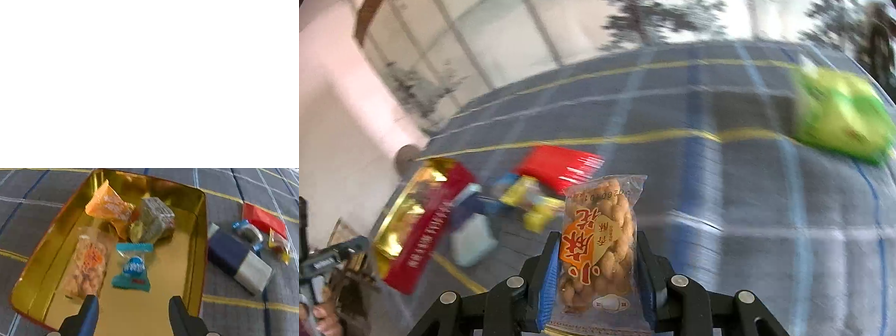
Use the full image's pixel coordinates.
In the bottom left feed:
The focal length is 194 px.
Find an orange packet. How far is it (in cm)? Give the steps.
Position in the image: (109, 207)
Edge pixels: (93, 194), (129, 219)
Span in the image = √((129 − 93)² + (219 − 194)²) = 44 px
Physical span ≈ 6.1 cm
Distance from the camera = focal length × physical span / span in the image = 194 × 6.1 / 44 = 26.9 cm
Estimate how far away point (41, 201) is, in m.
0.30
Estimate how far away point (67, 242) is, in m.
0.25
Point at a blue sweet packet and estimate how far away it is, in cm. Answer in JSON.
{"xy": [133, 269], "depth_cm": 20.9}
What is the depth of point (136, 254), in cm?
21.7
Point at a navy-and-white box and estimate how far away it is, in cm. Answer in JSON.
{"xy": [237, 262], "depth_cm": 23.4}
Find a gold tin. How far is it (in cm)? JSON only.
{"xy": [202, 251], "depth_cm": 21.5}
